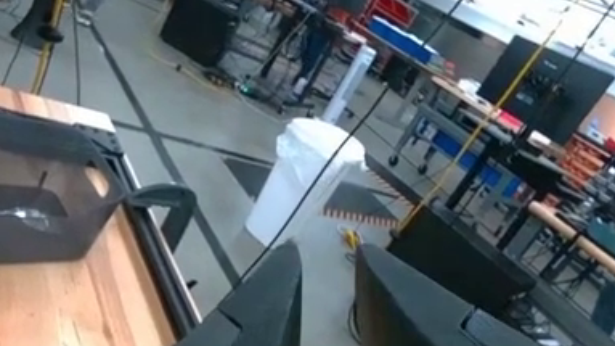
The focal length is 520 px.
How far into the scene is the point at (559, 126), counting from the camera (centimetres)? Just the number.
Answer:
264
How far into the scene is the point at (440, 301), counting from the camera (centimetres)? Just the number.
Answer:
8
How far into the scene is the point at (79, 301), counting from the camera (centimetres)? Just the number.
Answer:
47
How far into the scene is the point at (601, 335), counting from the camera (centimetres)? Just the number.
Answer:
220
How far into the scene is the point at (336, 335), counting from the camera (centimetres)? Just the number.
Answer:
218
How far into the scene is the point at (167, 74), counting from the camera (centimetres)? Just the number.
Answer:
407
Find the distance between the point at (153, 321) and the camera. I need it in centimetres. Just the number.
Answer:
50
